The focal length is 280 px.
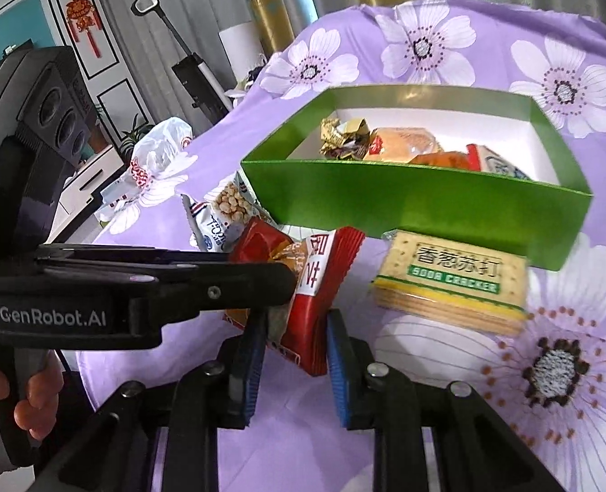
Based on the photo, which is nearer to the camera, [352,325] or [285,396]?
[285,396]

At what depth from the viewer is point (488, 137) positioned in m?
0.27

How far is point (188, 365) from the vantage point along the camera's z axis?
171 millimetres

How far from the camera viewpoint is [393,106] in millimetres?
306

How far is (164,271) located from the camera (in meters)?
0.08

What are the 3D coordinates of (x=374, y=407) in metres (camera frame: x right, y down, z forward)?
(0.020, 0.045, 0.066)

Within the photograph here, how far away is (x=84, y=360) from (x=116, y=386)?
2.57 inches

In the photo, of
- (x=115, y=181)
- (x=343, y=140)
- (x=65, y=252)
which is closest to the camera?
(x=65, y=252)

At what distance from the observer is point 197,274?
8.8 centimetres

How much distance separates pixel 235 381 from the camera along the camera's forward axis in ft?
0.23

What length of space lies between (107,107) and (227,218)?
240.1cm

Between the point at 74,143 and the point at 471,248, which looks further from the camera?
the point at 471,248

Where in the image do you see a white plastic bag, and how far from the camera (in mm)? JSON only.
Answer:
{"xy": [157, 155], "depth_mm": 741}

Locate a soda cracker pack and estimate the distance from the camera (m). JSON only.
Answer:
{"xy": [450, 281], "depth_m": 0.152}

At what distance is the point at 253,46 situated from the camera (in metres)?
0.96

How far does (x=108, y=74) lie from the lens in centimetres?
154.7

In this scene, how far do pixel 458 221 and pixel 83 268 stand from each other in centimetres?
19.9

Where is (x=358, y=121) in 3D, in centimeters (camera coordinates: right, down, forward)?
(6.0, -13.2, 27.0)

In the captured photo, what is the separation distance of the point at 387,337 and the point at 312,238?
0.08 meters
